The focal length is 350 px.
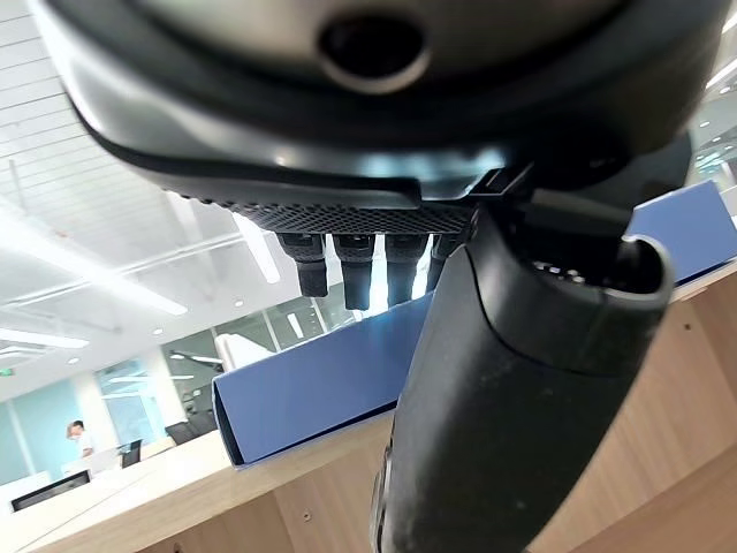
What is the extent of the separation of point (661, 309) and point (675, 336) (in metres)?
0.591

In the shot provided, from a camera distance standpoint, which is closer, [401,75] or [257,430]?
[401,75]

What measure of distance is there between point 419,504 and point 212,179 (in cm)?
7.7

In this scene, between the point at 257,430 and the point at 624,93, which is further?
the point at 257,430

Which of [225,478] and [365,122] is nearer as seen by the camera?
[365,122]

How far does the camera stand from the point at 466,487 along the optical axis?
0.228 feet

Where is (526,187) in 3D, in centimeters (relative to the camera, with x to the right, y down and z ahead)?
(2.4, -1.7, 5.8)

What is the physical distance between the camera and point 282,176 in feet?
0.197

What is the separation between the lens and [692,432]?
0.489 meters

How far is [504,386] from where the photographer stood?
0.061m

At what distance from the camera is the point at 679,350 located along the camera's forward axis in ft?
1.649

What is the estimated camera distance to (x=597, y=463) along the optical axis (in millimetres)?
473

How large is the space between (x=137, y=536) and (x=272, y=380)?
7.6cm

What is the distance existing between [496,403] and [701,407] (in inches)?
24.83

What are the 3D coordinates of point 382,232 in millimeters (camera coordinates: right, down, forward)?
(-1, -15, 90)

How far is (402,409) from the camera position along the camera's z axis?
8.4cm

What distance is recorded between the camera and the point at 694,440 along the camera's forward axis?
485 mm
